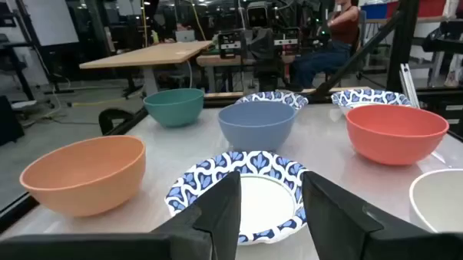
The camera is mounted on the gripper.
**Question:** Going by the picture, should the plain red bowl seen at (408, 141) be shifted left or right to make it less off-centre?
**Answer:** left

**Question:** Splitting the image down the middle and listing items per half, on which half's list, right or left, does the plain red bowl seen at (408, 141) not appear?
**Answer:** left

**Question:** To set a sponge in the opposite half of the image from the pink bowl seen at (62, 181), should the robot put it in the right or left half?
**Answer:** right

